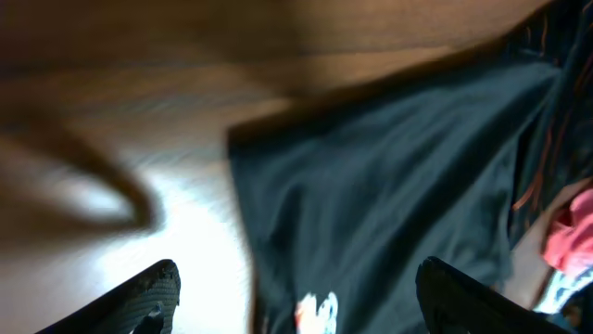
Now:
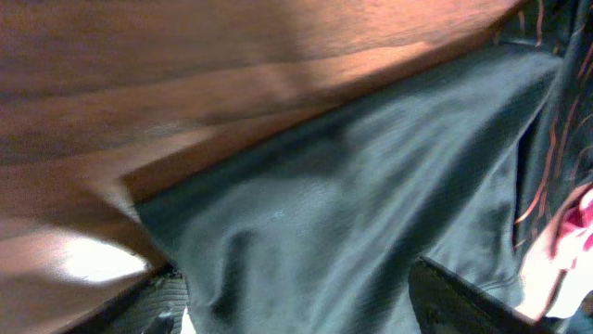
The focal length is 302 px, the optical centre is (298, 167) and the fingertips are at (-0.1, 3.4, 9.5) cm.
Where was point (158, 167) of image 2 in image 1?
[251, 123]
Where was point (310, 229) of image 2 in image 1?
[348, 190]
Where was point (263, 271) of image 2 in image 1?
[310, 219]
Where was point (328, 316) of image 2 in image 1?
[355, 265]
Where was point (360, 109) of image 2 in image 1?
[397, 96]
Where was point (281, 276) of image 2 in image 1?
[323, 226]
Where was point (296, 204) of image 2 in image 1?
[341, 168]
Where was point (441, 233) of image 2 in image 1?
[449, 209]
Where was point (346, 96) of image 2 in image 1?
[386, 84]
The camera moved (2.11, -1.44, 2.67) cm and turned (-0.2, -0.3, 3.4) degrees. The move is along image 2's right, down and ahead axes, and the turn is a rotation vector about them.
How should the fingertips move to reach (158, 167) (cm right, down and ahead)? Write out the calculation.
Match in image 1: (251, 123)
Lens distortion: small
Corrected for the turn = (251, 123) rotated by (0.2, 0.3, -3.4) degrees = (250, 125)
Disparity in x = 250 − 158 = 92 px
Pixels from centre = 250 − 298 = -48 px
Depth = (focal length × move right − pixels from centre × move ahead) ÷ disparity = (302 × 2.11 − (-48) × 2.67) ÷ 92 = (637.22 − (-128.16)) ÷ 92 = 765.38 ÷ 92 = 8.3 cm
Right of the camera = (x − centre x) × depth ÷ focal length = (158 − 298) × 8.3 ÷ 302 = -3.8 cm
Down from the camera = (y − centre y) × depth ÷ focal length = (167 − 167) × 8.3 ÷ 302 = 0.0 cm
Offset = (right, down, depth) − fingertips = (-3.8, 0.0, 8.3) − (-0.1, 3.4, 9.5) = (-3.7, -3.4, -1.2) cm
If I closed now, would that point be between the fingertips? no
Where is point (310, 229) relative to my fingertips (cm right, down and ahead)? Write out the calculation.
Match in image 1: (348, 190)
Lens distortion: small
Corrected for the turn = (348, 190) rotated by (0.2, 0.3, -3.4) degrees = (351, 186)
Disparity in y = 186 − 229 = -43 px
Pixels from centre = 186 − 167 = 19 px
Depth = (focal length × move down − pixels from centre × move ahead) ÷ disparity = (302 × (-1.44) − 19 × 2.67) ÷ (-43) = (-434.88 − 50.73) ÷ (-43) = -485.61 ÷ (-43) = 11.3 cm
Right of the camera = (x − centre x) × depth ÷ focal length = (310 − 298) × 11.3 ÷ 302 = 0.4 cm
Down from the camera = (y − centre y) × depth ÷ focal length = (229 − 167) × 11.3 ÷ 302 = 2.3 cm
Offset = (right, down, depth) − fingertips = (0.4, 2.3, 11.3) − (-0.1, 3.4, 9.5) = (0.5, -1.1, 1.8) cm
If I closed now, would that point be between the fingertips? no
